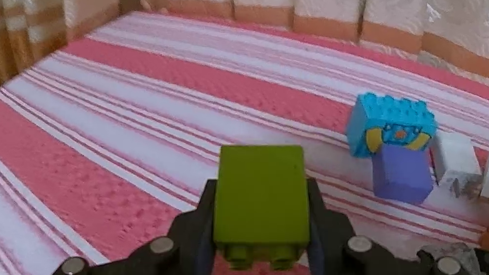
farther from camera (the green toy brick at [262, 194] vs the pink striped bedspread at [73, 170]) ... the pink striped bedspread
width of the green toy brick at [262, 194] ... 3 centimeters
